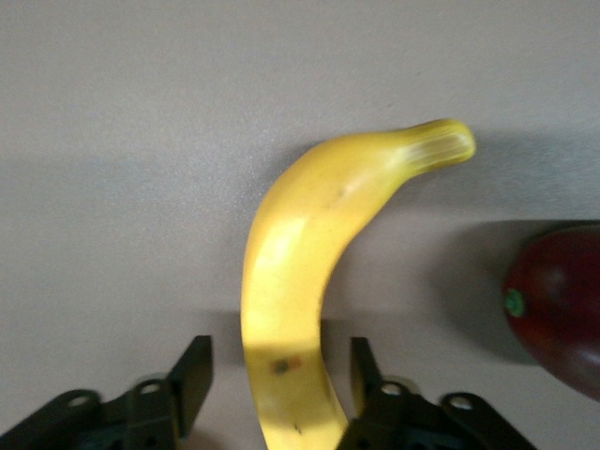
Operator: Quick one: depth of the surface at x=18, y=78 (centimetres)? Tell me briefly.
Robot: Estimated at 17.6 cm.
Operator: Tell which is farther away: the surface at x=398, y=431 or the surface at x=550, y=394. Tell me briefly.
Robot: My answer is the surface at x=550, y=394.
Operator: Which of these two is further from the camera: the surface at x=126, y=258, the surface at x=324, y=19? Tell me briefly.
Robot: The farther one is the surface at x=126, y=258.
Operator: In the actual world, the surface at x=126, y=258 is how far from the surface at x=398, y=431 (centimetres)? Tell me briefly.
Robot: It's about 15.1 cm.
